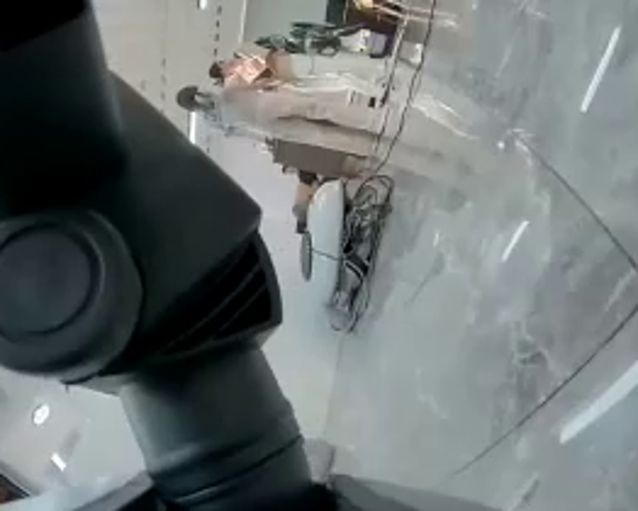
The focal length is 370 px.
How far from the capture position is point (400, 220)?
2.845ft

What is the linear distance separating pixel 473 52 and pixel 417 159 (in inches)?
12.03

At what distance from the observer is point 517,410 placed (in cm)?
22.4

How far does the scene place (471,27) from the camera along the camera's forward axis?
638 millimetres

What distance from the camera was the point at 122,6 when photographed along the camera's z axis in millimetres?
3276

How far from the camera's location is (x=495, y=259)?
1.097 ft

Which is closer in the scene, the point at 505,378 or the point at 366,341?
the point at 505,378

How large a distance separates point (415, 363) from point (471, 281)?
0.458 ft

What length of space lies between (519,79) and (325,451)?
0.70m

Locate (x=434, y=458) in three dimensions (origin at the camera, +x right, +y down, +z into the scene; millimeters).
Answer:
(111, 180, 305)

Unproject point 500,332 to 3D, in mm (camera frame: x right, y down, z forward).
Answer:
(146, 58, 284)

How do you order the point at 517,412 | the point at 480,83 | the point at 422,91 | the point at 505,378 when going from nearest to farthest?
the point at 517,412, the point at 505,378, the point at 480,83, the point at 422,91

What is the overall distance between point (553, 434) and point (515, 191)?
0.22m

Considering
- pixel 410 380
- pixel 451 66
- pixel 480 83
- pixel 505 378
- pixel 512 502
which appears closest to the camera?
pixel 512 502

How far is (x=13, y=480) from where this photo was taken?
2564 millimetres

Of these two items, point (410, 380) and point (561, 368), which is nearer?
point (561, 368)

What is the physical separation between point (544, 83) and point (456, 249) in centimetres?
20.3

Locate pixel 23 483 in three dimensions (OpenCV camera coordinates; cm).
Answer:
(-291.4, 227.1, 251.7)

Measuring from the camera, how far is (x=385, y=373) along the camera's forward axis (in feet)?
1.85

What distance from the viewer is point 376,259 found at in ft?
3.42

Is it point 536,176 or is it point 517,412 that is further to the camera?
point 536,176

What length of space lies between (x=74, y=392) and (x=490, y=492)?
4126 mm

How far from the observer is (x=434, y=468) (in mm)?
296
